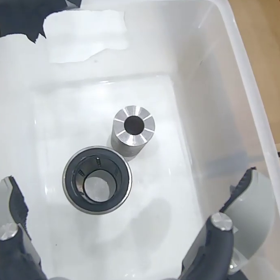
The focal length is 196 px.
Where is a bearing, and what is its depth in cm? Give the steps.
Position in the image: (71, 186)
Opposite edges: (62, 180), (131, 180)
Size in the image = 131 - 62 = 69 px
Actual size ≈ 5.1 cm
Distance from the camera = focal length * actual size / size in the image = 196 * 5.1 / 69 = 14.5 cm
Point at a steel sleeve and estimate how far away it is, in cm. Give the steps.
Position in the image: (123, 135)
Opposite edges: (114, 115), (146, 143)
Size in the image = sqrt((146 - 114)^2 + (143 - 115)^2) = 43 px
Actual size ≈ 3.8 cm
Distance from the camera = focal length * actual size / size in the image = 196 * 3.8 / 43 = 17.3 cm
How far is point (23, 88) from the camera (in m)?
0.212
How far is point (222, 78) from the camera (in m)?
0.157
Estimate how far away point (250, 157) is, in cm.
14.2
